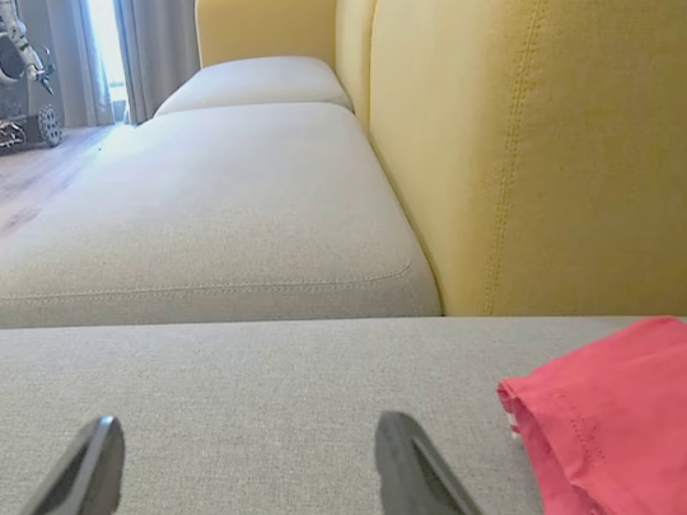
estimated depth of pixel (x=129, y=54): 3716 millimeters
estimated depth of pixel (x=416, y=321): 513 millimeters
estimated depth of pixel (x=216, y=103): 1836 millimeters
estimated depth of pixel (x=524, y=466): 328 millimeters
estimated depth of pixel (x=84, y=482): 82 millimeters
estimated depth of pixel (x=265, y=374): 412 millimeters
